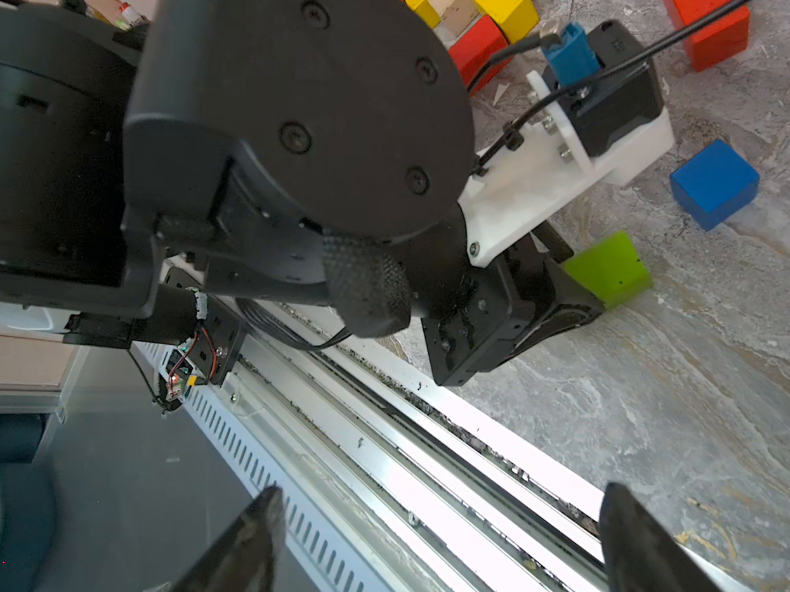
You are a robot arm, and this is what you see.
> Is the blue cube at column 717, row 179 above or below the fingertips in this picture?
above
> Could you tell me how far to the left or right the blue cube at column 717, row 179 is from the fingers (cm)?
right 14.2 cm
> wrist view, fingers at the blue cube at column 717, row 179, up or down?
up
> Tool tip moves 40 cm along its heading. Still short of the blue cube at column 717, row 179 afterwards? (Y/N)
N
